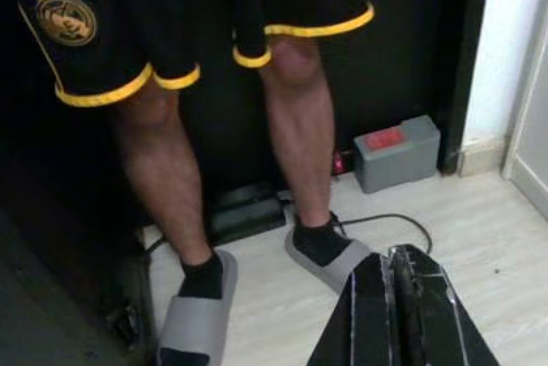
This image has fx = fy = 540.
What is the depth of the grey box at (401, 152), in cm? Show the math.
True span ≈ 17.9 cm
Opposite edges: (355, 165), (438, 143)
Span in pixels = √((438 − 355)² + (165 − 143)²) = 86 px
Distance = focal length × true span / span in pixels = 540 × 17.9 / 86 = 112.4 cm
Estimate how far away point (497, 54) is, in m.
0.999
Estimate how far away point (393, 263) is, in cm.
9.8
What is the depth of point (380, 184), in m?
1.159
